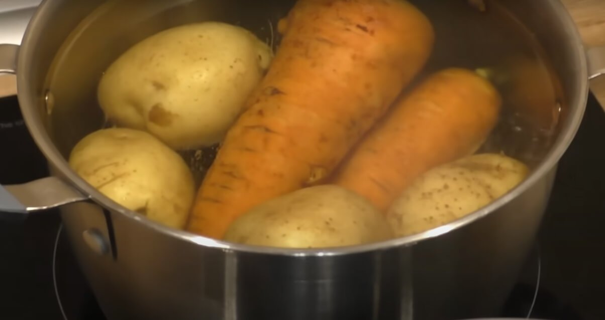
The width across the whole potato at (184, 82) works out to 55 mm.
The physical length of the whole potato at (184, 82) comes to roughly 80 mm.
